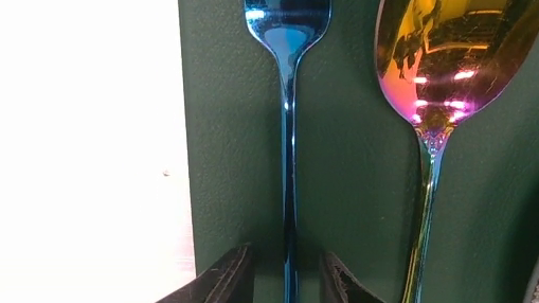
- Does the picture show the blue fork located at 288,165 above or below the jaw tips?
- Above
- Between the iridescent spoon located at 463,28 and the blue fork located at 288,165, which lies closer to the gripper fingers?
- The blue fork
